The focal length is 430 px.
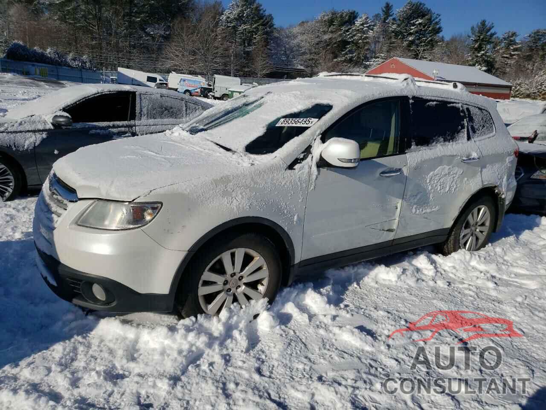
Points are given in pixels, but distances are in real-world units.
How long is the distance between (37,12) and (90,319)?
82.0 metres

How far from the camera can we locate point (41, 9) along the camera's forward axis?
69.1 meters

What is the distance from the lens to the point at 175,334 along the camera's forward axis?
2812mm

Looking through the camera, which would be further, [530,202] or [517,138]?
[517,138]

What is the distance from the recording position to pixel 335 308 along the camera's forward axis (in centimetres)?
340

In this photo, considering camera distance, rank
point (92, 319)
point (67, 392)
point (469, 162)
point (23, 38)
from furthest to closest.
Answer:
point (23, 38) → point (469, 162) → point (92, 319) → point (67, 392)

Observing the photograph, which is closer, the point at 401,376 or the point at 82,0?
the point at 401,376

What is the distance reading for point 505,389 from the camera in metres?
2.63

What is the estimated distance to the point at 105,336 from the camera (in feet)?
9.46

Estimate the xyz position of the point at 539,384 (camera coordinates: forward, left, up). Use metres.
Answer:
(2.68, -1.66, -1.11)

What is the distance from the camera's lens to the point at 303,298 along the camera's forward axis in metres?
3.49

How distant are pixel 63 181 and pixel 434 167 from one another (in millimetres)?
3110

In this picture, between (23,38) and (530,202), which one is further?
(23,38)

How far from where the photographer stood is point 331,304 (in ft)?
11.3

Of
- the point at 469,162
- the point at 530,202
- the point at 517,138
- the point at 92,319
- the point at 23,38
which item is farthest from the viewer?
the point at 23,38

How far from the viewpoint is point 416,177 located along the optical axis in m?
3.86

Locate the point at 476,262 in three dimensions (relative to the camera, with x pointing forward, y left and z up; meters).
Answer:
(4.53, -2.14, -0.60)

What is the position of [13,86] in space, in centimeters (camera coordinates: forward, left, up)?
(2603, 1563, 711)

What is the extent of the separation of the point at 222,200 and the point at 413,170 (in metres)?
1.90

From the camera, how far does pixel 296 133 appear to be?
3279 millimetres

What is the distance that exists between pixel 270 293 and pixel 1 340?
179cm

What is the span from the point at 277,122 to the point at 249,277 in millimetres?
1248

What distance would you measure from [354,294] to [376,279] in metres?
0.41
